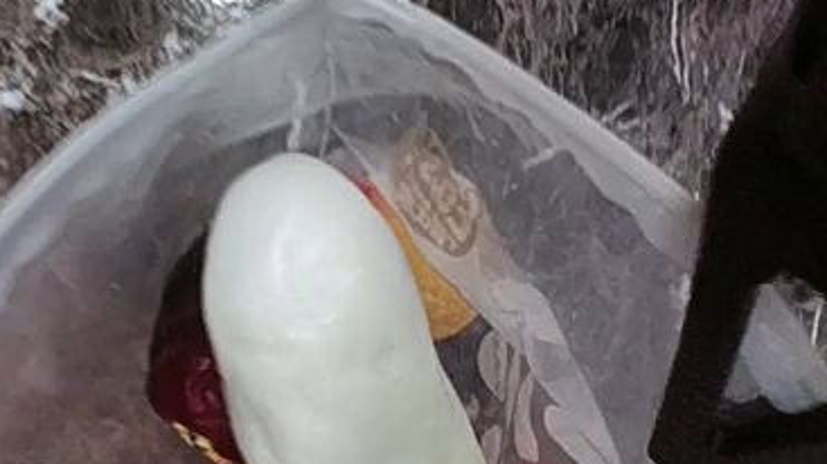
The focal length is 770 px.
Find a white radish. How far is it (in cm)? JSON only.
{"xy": [350, 420], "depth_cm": 17.2}
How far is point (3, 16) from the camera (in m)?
0.293
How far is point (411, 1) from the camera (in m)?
0.360
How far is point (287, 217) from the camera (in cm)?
17.4
